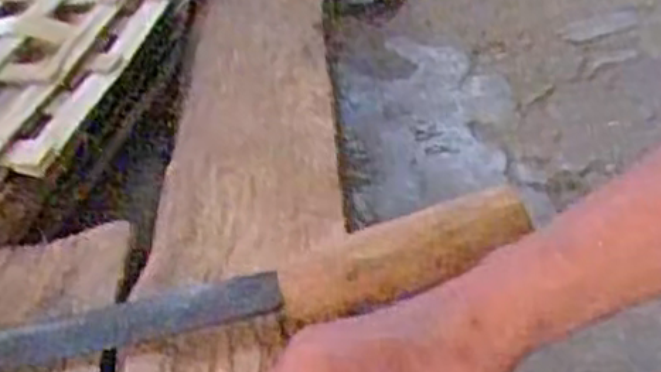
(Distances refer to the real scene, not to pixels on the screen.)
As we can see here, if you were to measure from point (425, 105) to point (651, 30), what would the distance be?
21.5cm

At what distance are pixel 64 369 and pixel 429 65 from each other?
0.412m

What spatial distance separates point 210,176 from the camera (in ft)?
2.034

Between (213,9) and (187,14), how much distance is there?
0.021 meters

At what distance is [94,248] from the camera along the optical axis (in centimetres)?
57.9

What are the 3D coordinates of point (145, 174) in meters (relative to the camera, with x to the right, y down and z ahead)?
(-0.115, -0.007, 0.625)

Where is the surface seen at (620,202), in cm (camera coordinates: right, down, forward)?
(11.2, 0.7, 37.6)

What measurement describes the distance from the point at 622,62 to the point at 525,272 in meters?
0.438

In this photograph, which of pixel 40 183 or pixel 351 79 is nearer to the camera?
pixel 40 183

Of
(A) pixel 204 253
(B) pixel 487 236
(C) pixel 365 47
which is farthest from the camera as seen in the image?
(C) pixel 365 47

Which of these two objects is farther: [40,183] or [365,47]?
[365,47]

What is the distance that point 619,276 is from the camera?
0.379 meters

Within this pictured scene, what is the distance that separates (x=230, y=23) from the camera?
0.729 m

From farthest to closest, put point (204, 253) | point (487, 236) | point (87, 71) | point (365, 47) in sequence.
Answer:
point (365, 47) > point (87, 71) > point (204, 253) > point (487, 236)

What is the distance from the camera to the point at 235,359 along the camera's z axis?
19.34 inches

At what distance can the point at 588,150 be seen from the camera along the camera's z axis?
26.98 inches

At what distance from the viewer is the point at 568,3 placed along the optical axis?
0.860m

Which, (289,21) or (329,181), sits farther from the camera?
(289,21)

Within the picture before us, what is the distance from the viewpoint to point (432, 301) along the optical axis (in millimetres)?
385

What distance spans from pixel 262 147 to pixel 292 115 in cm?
4.1

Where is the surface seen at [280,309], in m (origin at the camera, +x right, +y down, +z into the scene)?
(-0.025, 0.062, 0.505)

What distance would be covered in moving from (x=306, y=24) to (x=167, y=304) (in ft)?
0.984

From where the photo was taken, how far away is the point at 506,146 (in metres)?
0.710
